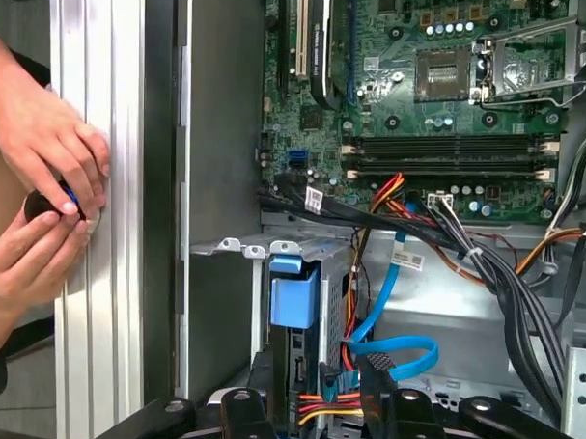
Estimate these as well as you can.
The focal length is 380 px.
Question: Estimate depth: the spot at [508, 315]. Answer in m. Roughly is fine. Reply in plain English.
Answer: The z-distance from the camera to the spot at [508, 315] is 0.22 m.

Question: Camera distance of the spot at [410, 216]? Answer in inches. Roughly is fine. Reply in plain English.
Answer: Relative to the camera, the spot at [410, 216] sits at a depth of 11 in.

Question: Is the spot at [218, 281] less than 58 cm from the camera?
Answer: Yes

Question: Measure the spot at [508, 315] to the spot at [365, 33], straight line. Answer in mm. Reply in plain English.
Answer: Taking depth into account, the spot at [508, 315] and the spot at [365, 33] are 251 mm apart.

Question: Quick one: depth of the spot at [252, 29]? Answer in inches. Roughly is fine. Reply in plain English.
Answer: Relative to the camera, the spot at [252, 29] sits at a depth of 13 in.

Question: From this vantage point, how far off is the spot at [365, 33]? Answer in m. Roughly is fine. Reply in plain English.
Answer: The camera sees the spot at [365, 33] at a depth of 0.33 m.

